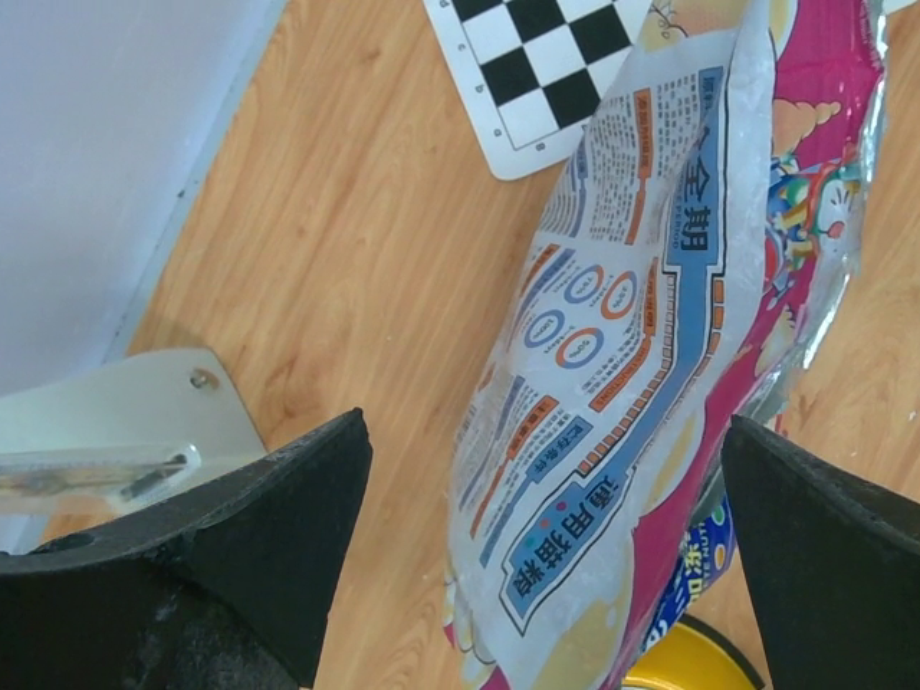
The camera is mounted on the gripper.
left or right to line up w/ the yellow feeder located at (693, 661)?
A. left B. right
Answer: B. right
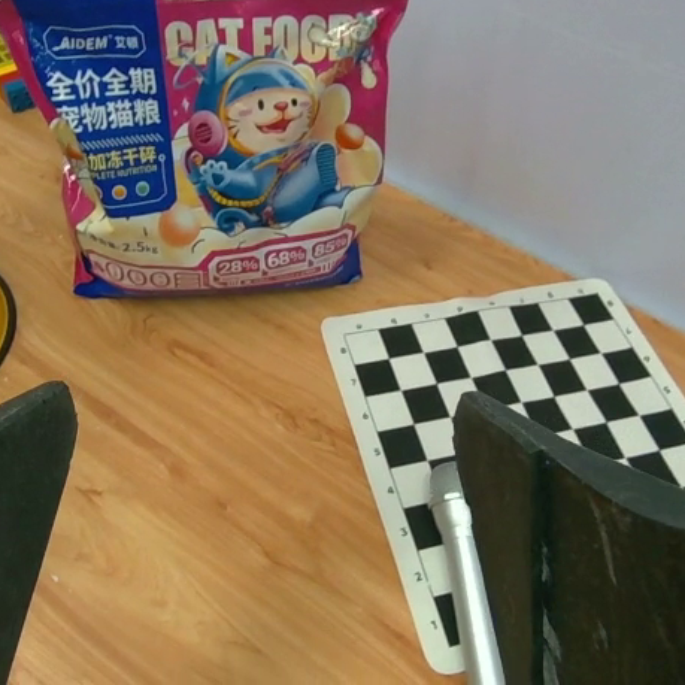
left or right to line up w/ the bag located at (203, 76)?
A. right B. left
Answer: B. left
